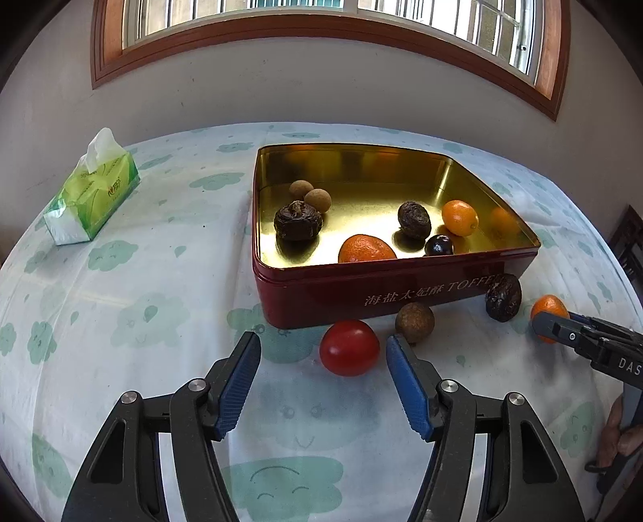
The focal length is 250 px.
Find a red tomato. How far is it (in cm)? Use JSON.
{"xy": [349, 348], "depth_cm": 11.7}
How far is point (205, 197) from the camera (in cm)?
24.3
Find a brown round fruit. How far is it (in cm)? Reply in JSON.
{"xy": [414, 321], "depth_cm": 13.6}
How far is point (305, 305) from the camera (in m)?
0.133
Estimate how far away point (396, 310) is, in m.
0.158
